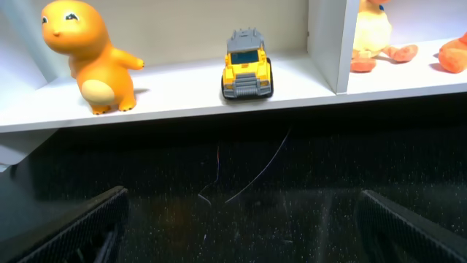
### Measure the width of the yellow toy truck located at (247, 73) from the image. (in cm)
5.5

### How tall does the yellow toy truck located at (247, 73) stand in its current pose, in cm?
6.9

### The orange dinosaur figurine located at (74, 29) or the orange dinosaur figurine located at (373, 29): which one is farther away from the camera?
orange dinosaur figurine located at (373, 29)

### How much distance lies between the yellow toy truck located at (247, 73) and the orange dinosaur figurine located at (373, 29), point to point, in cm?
18.8

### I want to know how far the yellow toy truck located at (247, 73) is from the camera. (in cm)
26.3

